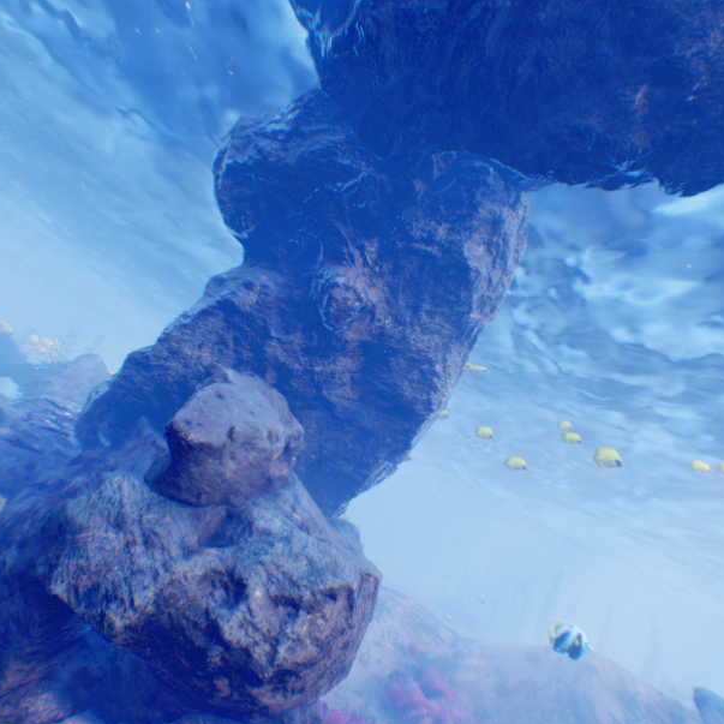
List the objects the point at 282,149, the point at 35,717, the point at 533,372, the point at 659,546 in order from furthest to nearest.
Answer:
the point at 659,546, the point at 533,372, the point at 282,149, the point at 35,717

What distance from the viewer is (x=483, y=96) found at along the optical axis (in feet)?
18.7

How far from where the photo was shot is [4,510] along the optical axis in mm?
5239

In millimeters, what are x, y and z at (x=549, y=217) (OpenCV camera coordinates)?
(4972, -3822, 10163)

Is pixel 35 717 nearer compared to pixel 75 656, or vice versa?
pixel 35 717

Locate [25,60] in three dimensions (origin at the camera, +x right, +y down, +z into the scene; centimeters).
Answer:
(-1191, -1068, 1377)

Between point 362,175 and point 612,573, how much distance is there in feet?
228

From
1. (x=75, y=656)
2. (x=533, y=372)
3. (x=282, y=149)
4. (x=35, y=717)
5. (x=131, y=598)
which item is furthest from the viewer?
(x=533, y=372)

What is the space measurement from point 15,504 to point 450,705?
36.1 feet

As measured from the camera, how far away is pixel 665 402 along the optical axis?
1493cm

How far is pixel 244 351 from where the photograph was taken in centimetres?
812

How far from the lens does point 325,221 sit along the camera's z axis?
802 centimetres

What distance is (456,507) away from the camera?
65.4 meters

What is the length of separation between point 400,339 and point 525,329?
26.4ft

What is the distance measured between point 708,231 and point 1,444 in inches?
631

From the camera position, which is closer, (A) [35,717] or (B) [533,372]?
(A) [35,717]

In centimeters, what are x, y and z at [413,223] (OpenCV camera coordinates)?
(111, -297, 826)

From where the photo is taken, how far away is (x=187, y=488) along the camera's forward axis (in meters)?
5.26

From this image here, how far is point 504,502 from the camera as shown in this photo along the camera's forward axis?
4469cm

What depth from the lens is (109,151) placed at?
54.2 ft

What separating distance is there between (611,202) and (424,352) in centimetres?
571

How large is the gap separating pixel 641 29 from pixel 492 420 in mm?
21879

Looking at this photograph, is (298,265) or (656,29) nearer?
(656,29)
